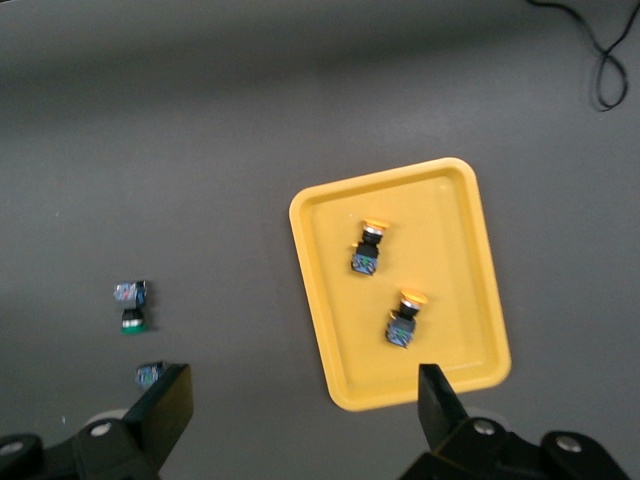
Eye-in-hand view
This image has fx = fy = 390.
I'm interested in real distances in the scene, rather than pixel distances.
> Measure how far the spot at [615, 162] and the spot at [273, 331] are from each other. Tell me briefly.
Roughly 56 cm.
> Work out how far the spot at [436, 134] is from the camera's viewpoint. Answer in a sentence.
It's roughly 56 cm from the lens.
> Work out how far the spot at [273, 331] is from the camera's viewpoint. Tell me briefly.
About 60 cm.
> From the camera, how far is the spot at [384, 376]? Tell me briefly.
59 cm or so.
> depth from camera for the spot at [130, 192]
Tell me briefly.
60 cm or so.
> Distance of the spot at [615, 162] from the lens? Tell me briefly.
Roughly 55 cm.
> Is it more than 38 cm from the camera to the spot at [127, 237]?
Yes.
